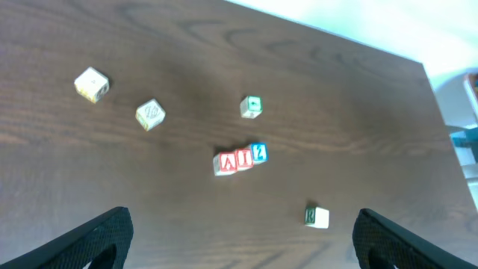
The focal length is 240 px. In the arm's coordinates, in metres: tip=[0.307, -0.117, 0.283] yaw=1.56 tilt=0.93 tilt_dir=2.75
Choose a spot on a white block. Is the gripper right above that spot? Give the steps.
White block: at (251, 104)
Going straight down, the gripper lands at: (147, 228)
Offset right in the image ≈ 0.146 m
Offset up in the image ≈ 0.216 m
Image right, in the arm's axes = (cos(yaw), sin(yaw)) = (cos(1.56), sin(1.56)) = (0.011, 1.000)
Image up, in the arm's axes = (-sin(yaw), cos(yaw)) = (-1.000, 0.011)
Move = offset right × image right + offset up × image up = 0.146 × (0.011, 1.000) + 0.216 × (-1.000, 0.011) = (-0.214, 0.148) m
Target = tip + move = (0.307, -0.117) + (-0.214, 0.148) = (0.093, 0.031) m
Length of the move = √((-0.214)² + 0.148²) = 0.260 m
Lined up (within 0.02 m)? 0.260 ≥ 0.02, so no
